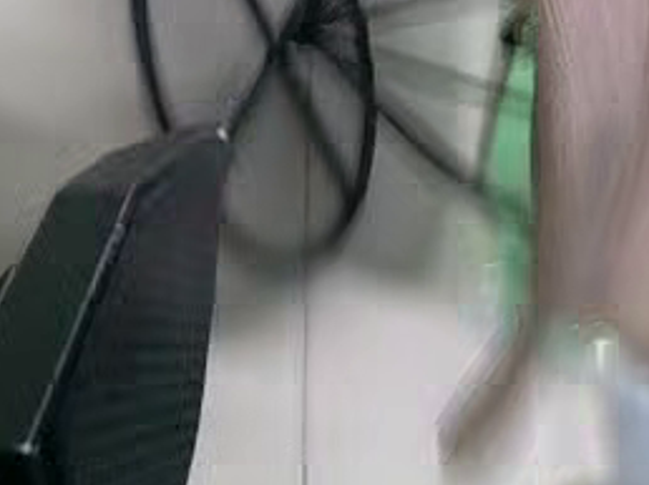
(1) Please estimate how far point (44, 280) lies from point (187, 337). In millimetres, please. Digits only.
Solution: 19
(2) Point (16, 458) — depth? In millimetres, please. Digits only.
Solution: 62
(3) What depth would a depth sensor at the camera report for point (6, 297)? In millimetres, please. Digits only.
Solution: 70
